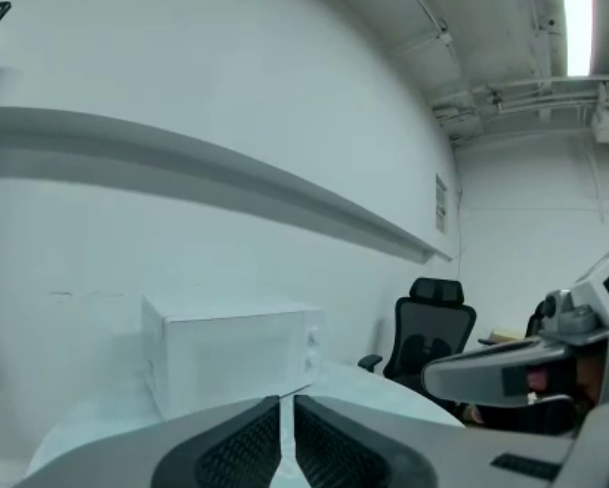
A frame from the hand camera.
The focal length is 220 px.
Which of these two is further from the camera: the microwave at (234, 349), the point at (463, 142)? The point at (463, 142)
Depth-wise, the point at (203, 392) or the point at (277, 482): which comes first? The point at (277, 482)
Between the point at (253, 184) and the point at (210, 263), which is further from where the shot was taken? The point at (253, 184)
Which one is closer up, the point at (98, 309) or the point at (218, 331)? The point at (218, 331)
